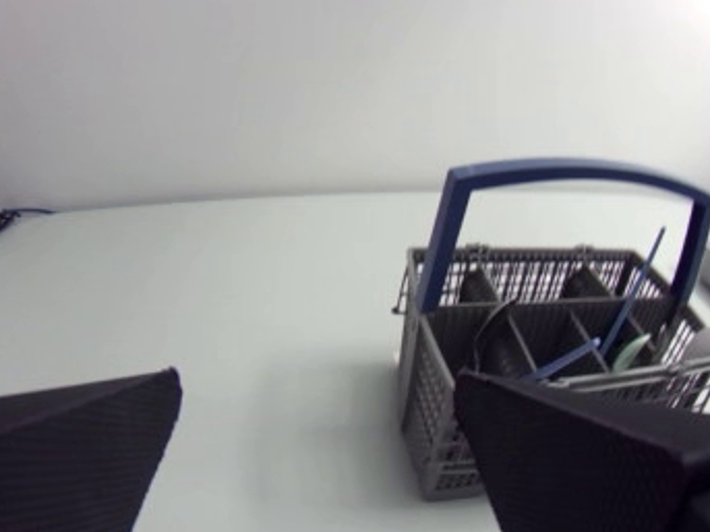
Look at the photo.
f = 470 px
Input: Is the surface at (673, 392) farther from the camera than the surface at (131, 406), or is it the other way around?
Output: surface at (673, 392)
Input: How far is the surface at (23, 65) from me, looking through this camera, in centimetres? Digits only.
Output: 53.8
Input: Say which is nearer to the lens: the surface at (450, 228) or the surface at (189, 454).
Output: surface at (450, 228)
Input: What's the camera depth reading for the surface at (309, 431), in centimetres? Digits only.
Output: 34.6
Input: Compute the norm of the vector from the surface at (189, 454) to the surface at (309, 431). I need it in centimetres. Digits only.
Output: 9.4
